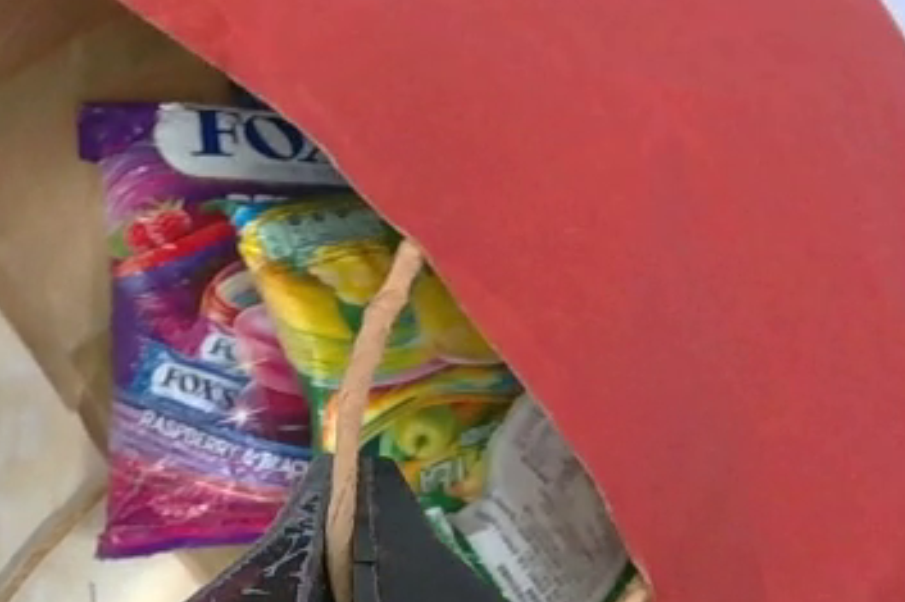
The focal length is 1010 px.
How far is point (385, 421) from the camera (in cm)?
28.2
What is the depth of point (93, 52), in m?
0.312
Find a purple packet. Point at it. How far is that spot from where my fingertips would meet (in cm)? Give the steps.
Where the fingertips would meet: pixel (354, 462), depth ≈ 14.9 cm
Purple packet: pixel (211, 421), depth ≈ 30.2 cm
Forward = object depth - fingertip depth = 30.2 - 14.9 = 15.3 cm
Right of the fingertips ≈ -4.7 cm
Down from the fingertips ≈ 0.9 cm
Distance = √(forward² + right² + down²) = √(15.3² + (-4.7)² + 0.9²) = 16.0 cm
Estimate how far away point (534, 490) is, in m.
0.285
